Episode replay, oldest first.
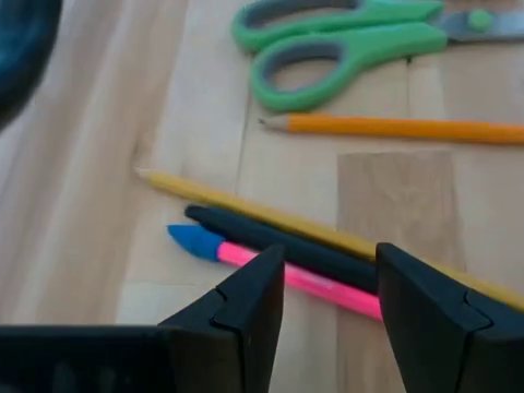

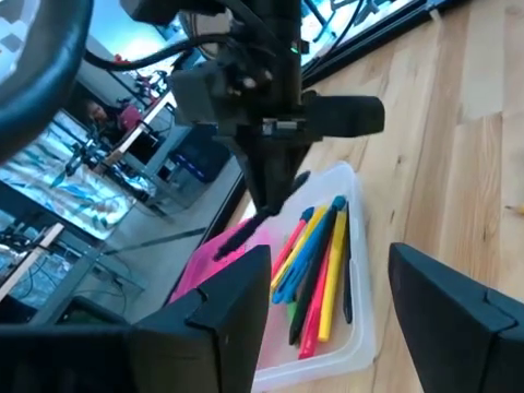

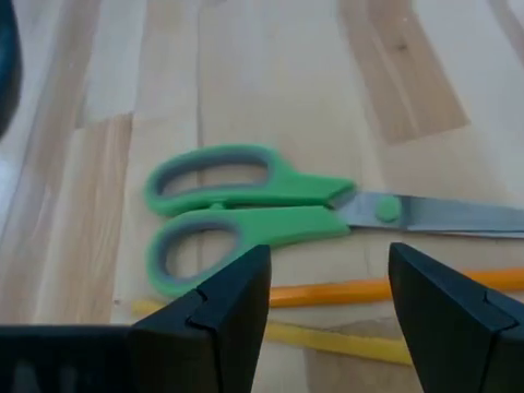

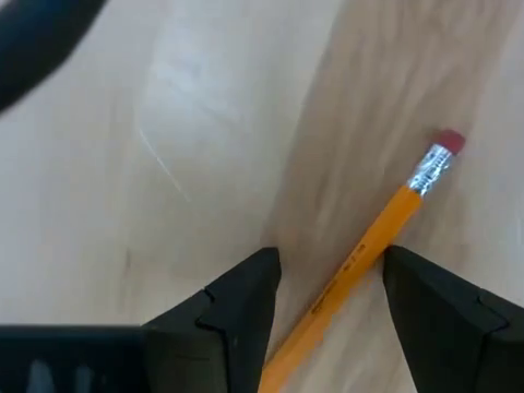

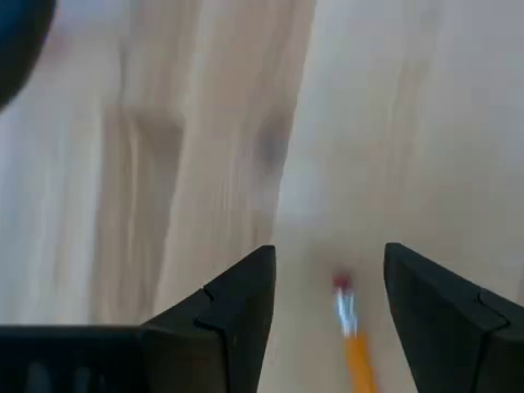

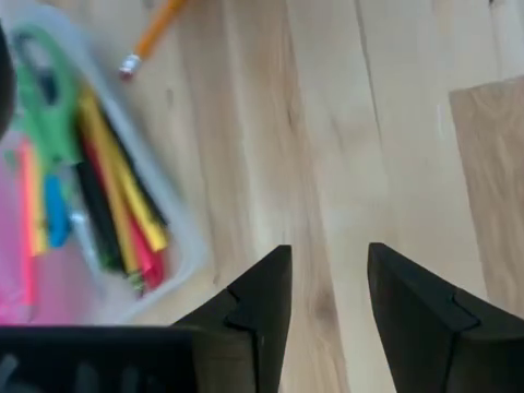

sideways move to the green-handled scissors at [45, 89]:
left by 0.180 m
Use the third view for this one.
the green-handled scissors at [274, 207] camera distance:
0.162 m
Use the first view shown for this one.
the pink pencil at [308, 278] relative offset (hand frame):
left by 0.007 m, down by 0.014 m, forward by 0.014 m
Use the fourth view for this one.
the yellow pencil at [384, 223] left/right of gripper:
right
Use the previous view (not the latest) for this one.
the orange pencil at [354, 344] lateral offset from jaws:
right by 0.010 m
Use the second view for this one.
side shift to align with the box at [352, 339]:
right by 0.026 m
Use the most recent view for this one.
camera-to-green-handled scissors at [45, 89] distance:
0.233 m
